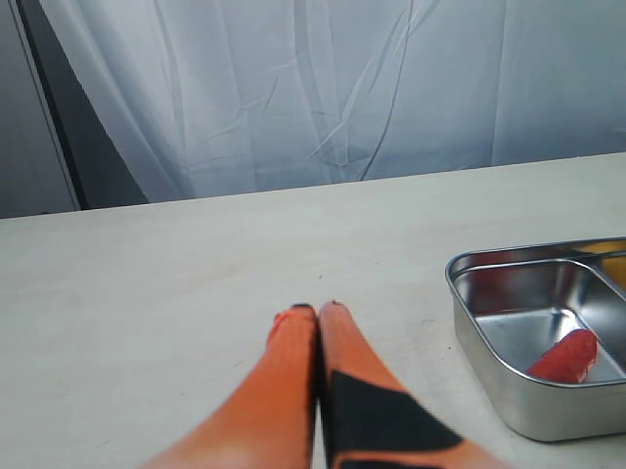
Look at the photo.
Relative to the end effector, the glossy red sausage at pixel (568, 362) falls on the right.
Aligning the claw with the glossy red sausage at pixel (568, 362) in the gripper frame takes 181 millimetres right and 148 millimetres down.
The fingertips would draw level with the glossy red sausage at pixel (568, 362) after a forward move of 185 millimetres.
